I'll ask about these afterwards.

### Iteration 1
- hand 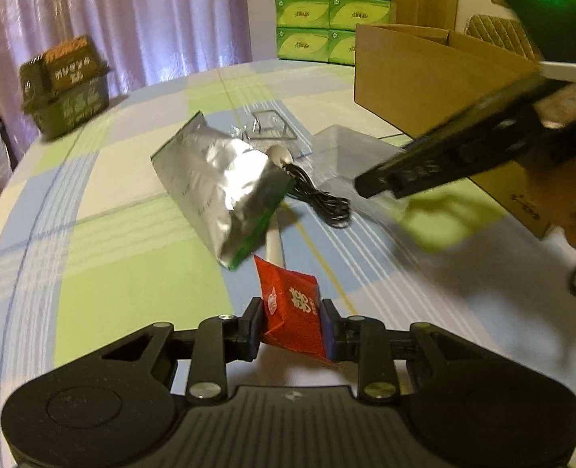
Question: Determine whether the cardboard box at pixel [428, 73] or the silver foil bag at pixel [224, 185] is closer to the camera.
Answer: the silver foil bag

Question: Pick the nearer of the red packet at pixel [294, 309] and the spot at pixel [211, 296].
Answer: the red packet at pixel [294, 309]

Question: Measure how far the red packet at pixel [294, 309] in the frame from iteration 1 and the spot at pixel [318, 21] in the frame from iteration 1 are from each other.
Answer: about 25.3 inches

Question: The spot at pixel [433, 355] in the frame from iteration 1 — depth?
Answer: about 2.8 inches


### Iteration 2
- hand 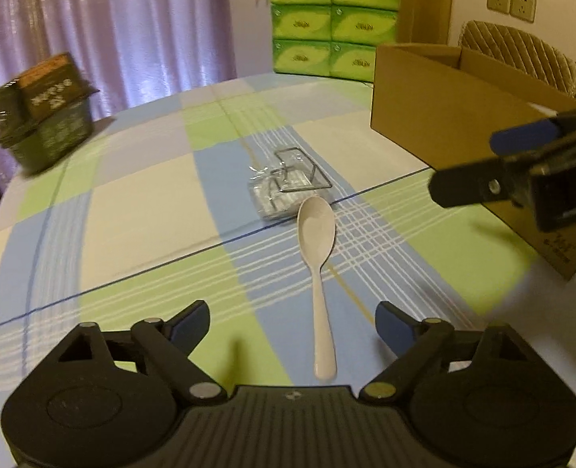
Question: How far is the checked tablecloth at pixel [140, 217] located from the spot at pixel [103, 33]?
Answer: about 49.2 inches

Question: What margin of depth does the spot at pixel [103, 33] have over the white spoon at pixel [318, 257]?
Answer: about 26.0 inches

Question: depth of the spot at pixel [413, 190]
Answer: about 12.0 inches

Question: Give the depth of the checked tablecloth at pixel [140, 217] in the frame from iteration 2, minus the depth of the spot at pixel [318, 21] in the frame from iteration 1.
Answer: -9.7 inches

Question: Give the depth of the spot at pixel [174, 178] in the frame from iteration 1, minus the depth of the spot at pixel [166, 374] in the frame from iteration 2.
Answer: 7.4 inches

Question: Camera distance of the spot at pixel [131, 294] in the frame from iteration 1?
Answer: about 7.9 inches

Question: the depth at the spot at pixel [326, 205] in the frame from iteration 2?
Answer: about 10.3 inches

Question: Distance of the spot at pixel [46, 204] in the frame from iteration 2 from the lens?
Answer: about 12.4 inches

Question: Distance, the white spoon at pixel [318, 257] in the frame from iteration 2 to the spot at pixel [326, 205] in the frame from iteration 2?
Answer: about 1.9 inches

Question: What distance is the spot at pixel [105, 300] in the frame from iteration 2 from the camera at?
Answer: about 8.5 inches

